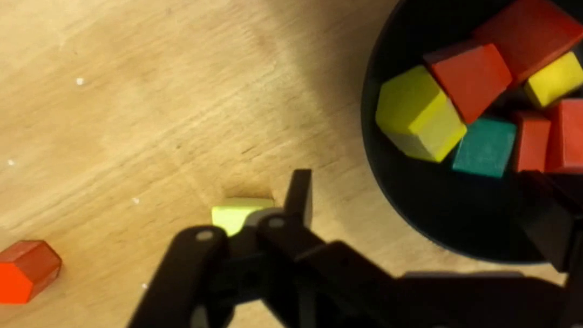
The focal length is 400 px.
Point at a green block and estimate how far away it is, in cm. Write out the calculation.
Location: (483, 152)
Endpoints: (478, 175), (491, 119)
Size in the image = sqrt((491 - 478)**2 + (175 - 119)**2) = 57 px
Real size ~ 3.4 cm
Depth = focal length * real size / size in the image = 400 * 3.4 / 57 = 23.9 cm
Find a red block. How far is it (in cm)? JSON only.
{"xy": [533, 32], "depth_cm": 20.7}
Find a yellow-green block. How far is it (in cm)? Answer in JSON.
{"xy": [231, 213], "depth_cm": 25.3}
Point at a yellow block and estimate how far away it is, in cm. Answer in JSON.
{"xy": [560, 78], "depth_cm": 22.0}
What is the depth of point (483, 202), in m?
0.253
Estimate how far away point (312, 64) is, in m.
0.251
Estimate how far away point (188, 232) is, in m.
0.106
